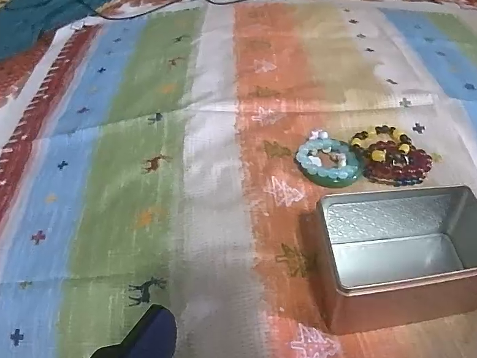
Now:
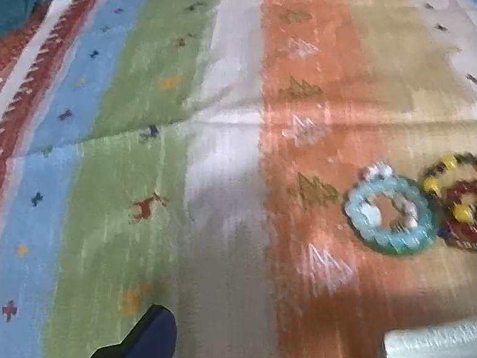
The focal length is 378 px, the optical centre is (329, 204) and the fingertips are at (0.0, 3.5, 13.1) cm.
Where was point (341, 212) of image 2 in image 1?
[294, 161]
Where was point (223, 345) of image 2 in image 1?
[213, 238]
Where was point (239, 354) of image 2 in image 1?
[224, 244]
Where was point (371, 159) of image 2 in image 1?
[314, 129]
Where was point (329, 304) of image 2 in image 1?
[287, 213]
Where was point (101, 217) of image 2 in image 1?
[119, 171]
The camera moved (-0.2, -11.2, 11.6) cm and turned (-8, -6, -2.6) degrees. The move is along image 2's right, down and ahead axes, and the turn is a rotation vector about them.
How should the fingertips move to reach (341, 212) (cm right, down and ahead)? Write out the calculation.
Match in image 1: (294, 161)
Lens distortion: small
With the camera's turn undone = (294, 161) rotated by (8, 6, 2.6) degrees = (337, 106)
Parallax in y = 106 − 212 = -106 px
Pixels from centre = 106 − 204 = -98 px
Depth = (focal length × move down − pixels from centre × move ahead) ÷ parallax = (378 × (-11.2) − (-98) × 11.6) ÷ (-106) = (-4233.6 − (-1136.8)) ÷ (-106) = -3096.8 ÷ (-106) = 29.2 cm
Right of the camera = (x − centre x) × depth ÷ focal length = (341 − 329) × 29.2 ÷ 378 = 0.9 cm
Down from the camera = (y − centre y) × depth ÷ focal length = (212 − 204) × 29.2 ÷ 378 = 0.6 cm
Offset = (right, down, depth) − fingertips = (0.9, 0.6, 29.2) − (0.0, 3.5, 13.1) = (0.9, -2.9, 16.1) cm
Is that point where the fingertips would close? no
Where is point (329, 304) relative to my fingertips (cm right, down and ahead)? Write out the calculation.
Match in image 1: (287, 213)
Lens distortion: small
With the camera's turn undone = (287, 213) rotated by (8, 6, 2.6) degrees = (327, 159)
Parallax in y = 159 − 304 = -145 px
Pixels from centre = 159 − 204 = -45 px
Depth = (focal length × move down − pixels from centre × move ahead) ÷ parallax = (378 × (-11.2) − (-45) × 11.6) ÷ (-145) = (-4233.6 − (-522)) ÷ (-145) = -3711.6 ÷ (-145) = 25.6 cm
Right of the camera ≈ 0.0 cm
Down from the camera ≈ 7.0 cm
Offset = (right, down, depth) − fingertips = (0.0, 7.0, 25.6) − (0.0, 3.5, 13.1) = (0.0, 3.5, 12.5) cm
Is that point where the fingertips would close? no
